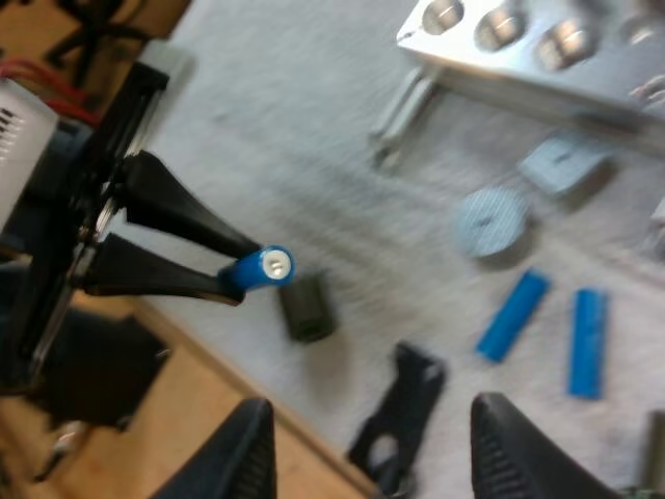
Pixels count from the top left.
Ranking the spot at (224, 31) and the spot at (632, 94) by distance from the camera, which comes out farther? -> spot at (224, 31)
Ranking the spot at (343, 75) and the spot at (485, 176) by distance from the camera, which comes out farther? -> spot at (343, 75)
Ranking the spot at (309, 20) and the spot at (450, 321) by distance from the camera, which comes out farther? -> spot at (309, 20)
Find the distance between the spot at (588, 52) and the camera. Report lengths in cm. A rough figure will do. -> 39
